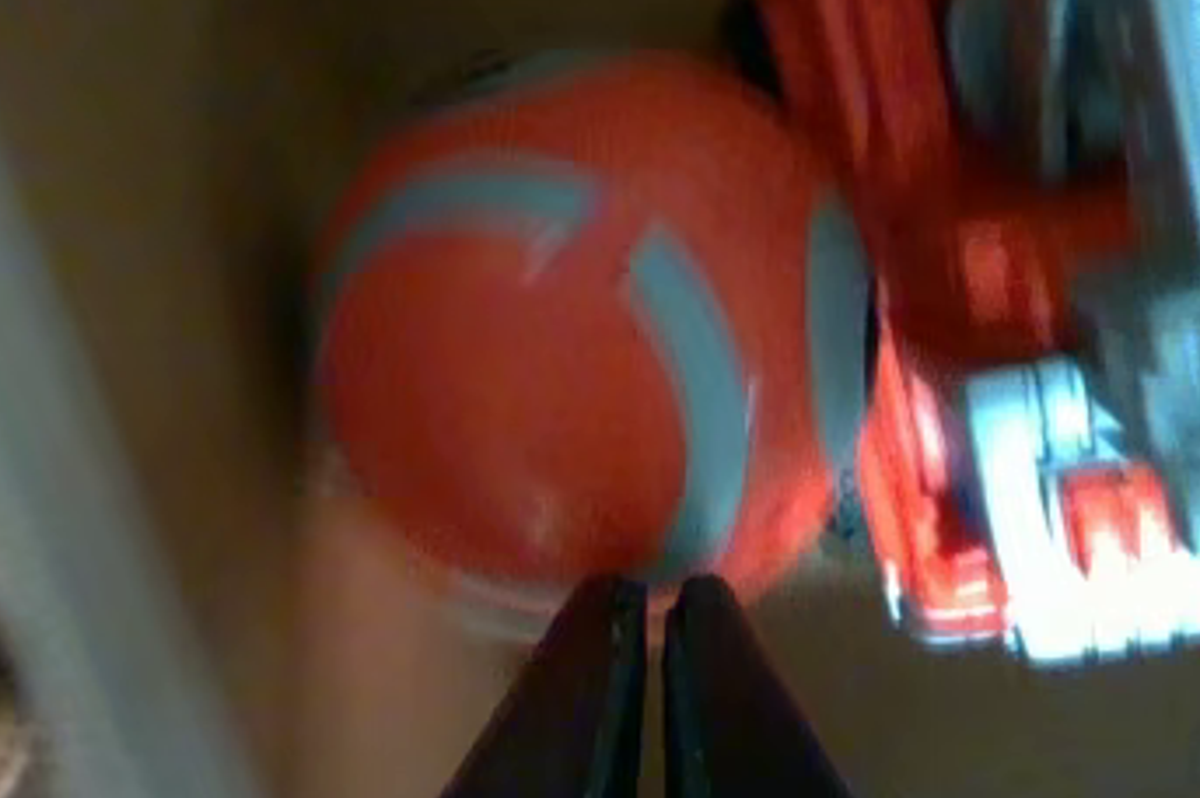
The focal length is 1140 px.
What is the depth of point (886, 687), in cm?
17.7
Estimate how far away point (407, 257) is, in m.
0.101
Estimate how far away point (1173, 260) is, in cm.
7.8
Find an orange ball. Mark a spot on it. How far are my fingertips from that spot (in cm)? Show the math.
Where the fingertips would meet: pixel (626, 635), depth ≈ 9.5 cm
Orange ball: pixel (596, 285), depth ≈ 9.7 cm
Ahead = object depth - fingertip depth = 9.7 - 9.5 = 0.2 cm
Right of the fingertips ≈ -0.3 cm
Down from the fingertips ≈ -2.9 cm
Straight-line distance = √(ahead² + right² + down²) = √(0.2² + (-0.3)² + (-2.9)²) = 2.9 cm
